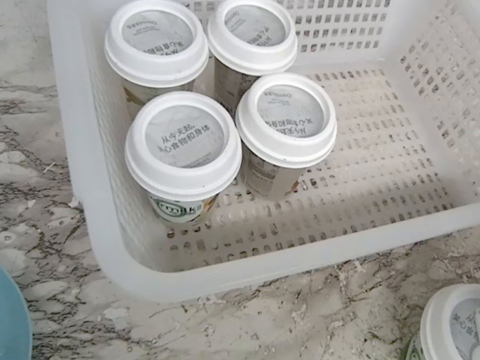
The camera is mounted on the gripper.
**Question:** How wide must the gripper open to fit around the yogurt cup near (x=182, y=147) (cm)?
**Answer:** about 7cm

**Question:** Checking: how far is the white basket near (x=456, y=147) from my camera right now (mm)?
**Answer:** about 435mm

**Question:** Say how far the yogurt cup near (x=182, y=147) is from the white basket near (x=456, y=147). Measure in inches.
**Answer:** about 10in

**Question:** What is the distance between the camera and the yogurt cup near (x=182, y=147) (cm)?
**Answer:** about 29cm

